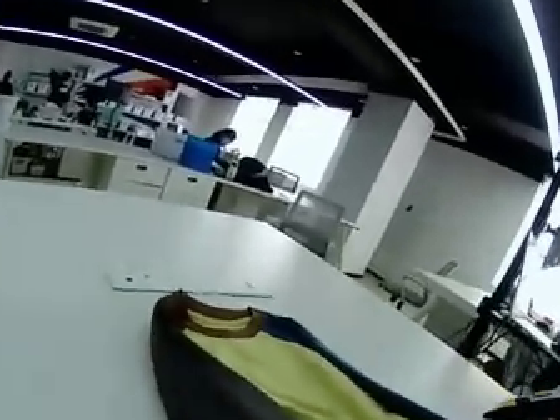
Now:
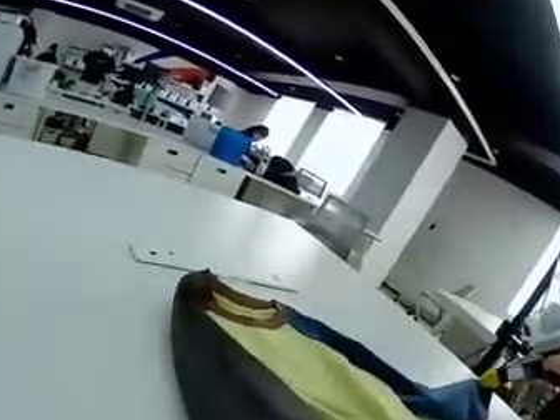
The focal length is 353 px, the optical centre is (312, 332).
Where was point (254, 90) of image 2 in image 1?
[217, 94]
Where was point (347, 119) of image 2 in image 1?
[312, 111]
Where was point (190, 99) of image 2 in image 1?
[155, 110]
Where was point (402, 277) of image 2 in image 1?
[384, 262]
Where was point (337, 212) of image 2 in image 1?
[312, 206]
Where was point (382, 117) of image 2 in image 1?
[346, 105]
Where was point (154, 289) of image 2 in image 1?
[131, 313]
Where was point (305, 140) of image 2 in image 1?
[273, 138]
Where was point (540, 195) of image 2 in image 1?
[512, 166]
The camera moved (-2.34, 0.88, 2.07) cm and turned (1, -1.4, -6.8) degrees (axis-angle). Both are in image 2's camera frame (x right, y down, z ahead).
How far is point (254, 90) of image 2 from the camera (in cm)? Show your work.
Same point in image 1: (217, 94)
Lens distortion: too large to triangulate
Depth ≈ 595.6 cm
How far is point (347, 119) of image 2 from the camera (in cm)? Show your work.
Same point in image 1: (312, 111)
Lens distortion: too large to triangulate
Depth ≈ 540.8 cm
